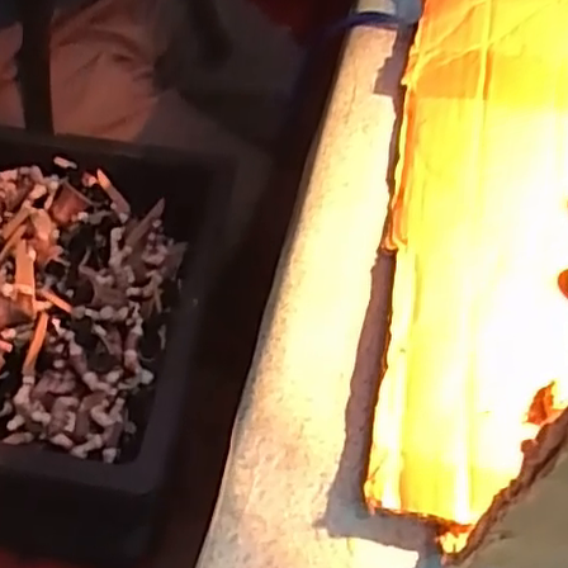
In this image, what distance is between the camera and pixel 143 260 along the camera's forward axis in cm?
62.6

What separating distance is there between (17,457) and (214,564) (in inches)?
8.38

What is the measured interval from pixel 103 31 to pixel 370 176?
0.41 meters

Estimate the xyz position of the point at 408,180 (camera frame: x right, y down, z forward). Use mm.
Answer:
(60, -50, 429)

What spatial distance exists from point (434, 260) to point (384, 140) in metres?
0.10

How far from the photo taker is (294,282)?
38.5 centimetres

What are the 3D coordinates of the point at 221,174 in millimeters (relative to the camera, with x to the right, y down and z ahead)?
(-54, -89, 682)

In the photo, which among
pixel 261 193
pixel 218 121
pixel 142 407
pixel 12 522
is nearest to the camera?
pixel 12 522

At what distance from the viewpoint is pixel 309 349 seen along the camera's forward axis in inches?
14.14

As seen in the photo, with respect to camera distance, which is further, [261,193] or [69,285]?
[261,193]

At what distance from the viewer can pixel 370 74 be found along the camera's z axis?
0.50 m

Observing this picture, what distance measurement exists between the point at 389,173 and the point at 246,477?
194 millimetres

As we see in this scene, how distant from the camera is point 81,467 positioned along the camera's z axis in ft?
1.49

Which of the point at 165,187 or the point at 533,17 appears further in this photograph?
the point at 165,187

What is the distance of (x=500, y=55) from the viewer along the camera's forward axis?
494 millimetres

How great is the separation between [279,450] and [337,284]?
0.318 feet

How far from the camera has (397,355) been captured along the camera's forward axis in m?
0.35

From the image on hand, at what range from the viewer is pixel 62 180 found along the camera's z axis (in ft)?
2.18

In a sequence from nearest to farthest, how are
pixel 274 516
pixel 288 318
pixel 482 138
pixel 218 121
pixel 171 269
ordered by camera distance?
pixel 274 516
pixel 288 318
pixel 482 138
pixel 171 269
pixel 218 121

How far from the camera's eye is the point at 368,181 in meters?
0.44

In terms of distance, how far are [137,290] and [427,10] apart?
0.914 ft

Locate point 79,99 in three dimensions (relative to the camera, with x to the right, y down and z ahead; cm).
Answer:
(-18.3, -16.3, 72.1)

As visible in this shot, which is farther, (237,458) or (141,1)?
(141,1)
